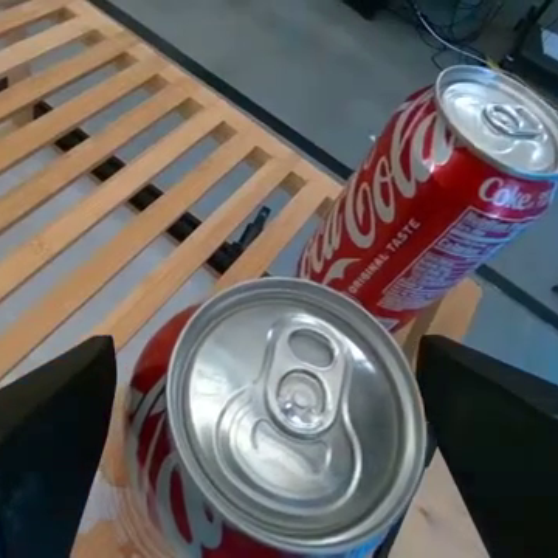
how far the can at (451,186) from gripper fingers
A. 4.9 cm
B. 10.0 cm
C. 1.2 cm
D. 2.4 cm
B
